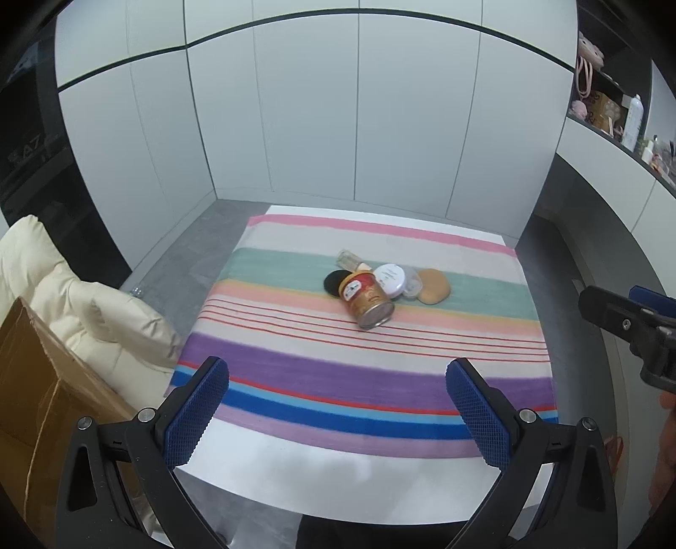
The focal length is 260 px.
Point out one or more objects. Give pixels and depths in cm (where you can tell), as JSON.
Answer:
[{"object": "cardboard box", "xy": [38, 380]}, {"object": "clear round lid", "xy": [412, 287]}, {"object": "round white jar", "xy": [390, 278], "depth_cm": 38.5}, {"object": "small glass bottle", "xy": [349, 258]}, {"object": "flat black disc", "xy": [334, 282]}, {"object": "cream padded jacket", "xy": [64, 296]}]

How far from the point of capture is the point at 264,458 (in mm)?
241

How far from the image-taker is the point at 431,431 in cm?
26.1

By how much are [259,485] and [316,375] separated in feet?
0.522

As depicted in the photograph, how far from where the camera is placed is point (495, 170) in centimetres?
91.5

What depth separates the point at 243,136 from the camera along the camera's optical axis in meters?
1.130

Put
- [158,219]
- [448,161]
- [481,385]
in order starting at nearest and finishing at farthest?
[481,385] < [448,161] < [158,219]

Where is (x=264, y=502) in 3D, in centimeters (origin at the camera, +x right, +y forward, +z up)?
(-8.0, 20.5, -24.2)

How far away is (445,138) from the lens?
2.950 ft

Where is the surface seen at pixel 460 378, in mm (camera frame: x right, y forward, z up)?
(51, 92, -38)

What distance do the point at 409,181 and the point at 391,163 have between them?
0.122 metres

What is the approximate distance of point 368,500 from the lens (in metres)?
0.210

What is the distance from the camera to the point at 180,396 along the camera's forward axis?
73mm

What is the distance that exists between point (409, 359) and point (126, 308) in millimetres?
418

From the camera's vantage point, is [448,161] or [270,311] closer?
[270,311]

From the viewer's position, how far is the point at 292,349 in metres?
0.338

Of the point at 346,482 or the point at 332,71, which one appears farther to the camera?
the point at 332,71

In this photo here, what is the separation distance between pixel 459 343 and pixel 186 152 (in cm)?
149.8
